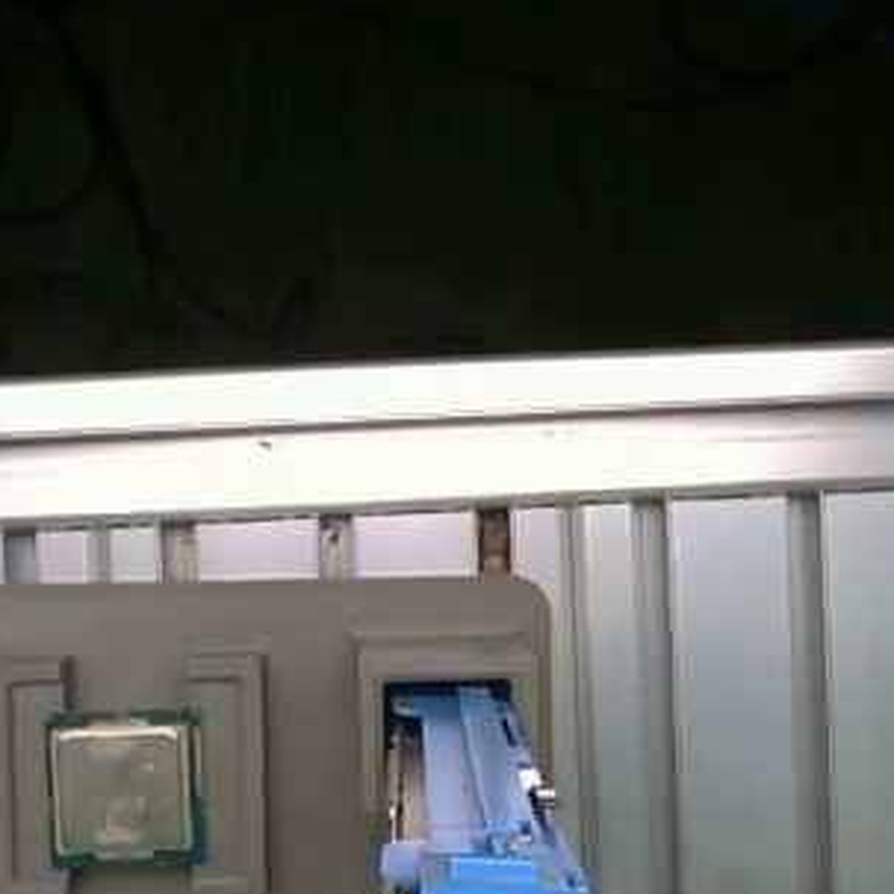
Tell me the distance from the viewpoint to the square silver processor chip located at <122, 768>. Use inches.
10.8 inches, roughly.

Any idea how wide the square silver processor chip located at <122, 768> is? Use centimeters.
I'd estimate 3.3 centimeters.

